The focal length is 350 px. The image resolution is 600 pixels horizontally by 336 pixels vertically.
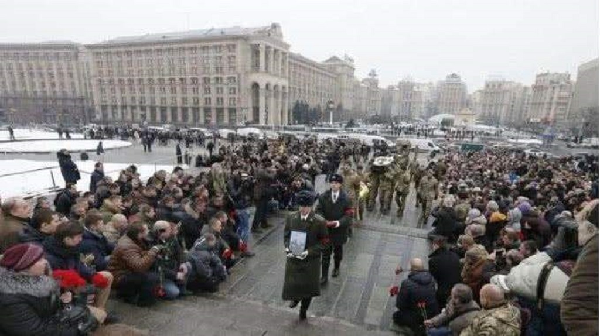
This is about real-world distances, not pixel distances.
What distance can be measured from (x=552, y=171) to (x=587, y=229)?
1563cm

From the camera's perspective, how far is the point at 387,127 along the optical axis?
74.0 metres

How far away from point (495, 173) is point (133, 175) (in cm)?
1449

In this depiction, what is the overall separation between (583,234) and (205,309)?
165 inches

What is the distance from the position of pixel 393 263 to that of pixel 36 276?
582cm

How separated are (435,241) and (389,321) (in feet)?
4.15

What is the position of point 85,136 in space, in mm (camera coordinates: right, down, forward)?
(-24644, -3665, 39750)

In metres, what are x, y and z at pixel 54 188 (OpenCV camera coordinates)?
(-8.61, 0.71, 12.13)

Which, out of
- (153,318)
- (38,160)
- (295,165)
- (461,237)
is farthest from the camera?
(38,160)

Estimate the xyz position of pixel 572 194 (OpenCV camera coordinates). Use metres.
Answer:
(6.94, 0.67, 8.84)

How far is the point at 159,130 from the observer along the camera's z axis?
40.1 m

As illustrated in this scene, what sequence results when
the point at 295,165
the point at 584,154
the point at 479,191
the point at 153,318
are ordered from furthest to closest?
the point at 584,154, the point at 295,165, the point at 479,191, the point at 153,318

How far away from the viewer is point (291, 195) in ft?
33.6

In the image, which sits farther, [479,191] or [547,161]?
[547,161]

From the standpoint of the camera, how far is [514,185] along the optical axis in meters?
11.4

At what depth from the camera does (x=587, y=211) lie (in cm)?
289

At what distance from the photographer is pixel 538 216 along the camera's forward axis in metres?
6.79

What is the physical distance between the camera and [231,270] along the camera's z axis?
6.20 metres

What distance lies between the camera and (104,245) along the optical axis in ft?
16.2

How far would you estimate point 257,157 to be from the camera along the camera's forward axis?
13.1 meters

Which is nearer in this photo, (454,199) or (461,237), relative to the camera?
(461,237)

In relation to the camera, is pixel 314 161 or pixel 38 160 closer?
pixel 314 161

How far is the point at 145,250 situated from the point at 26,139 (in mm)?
40381
